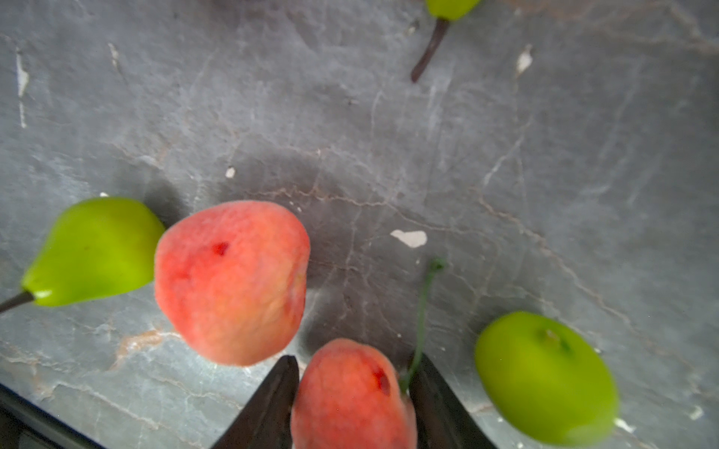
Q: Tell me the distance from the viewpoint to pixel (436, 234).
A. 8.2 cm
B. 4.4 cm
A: A
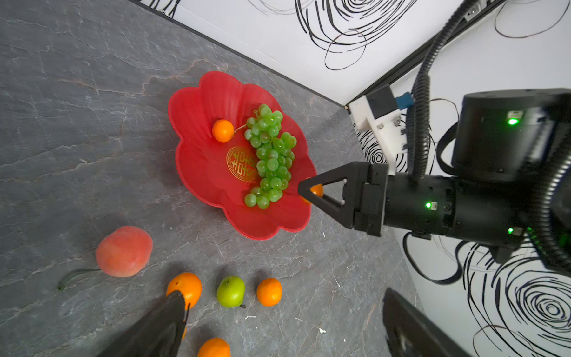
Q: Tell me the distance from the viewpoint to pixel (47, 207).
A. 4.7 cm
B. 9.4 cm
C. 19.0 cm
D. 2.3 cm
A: C
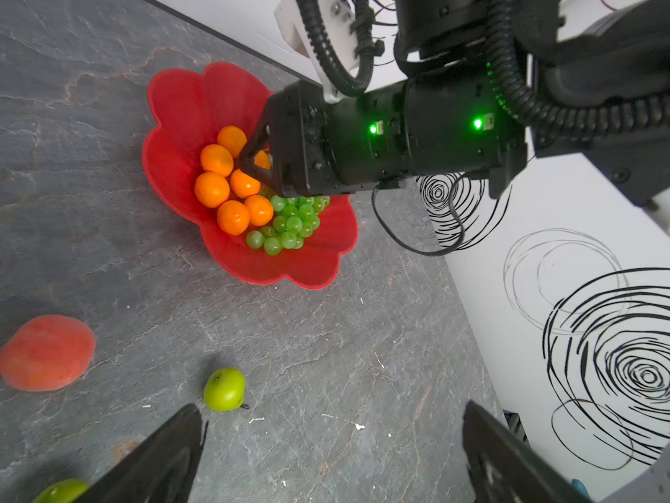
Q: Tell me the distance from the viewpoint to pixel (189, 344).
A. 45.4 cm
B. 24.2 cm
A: B
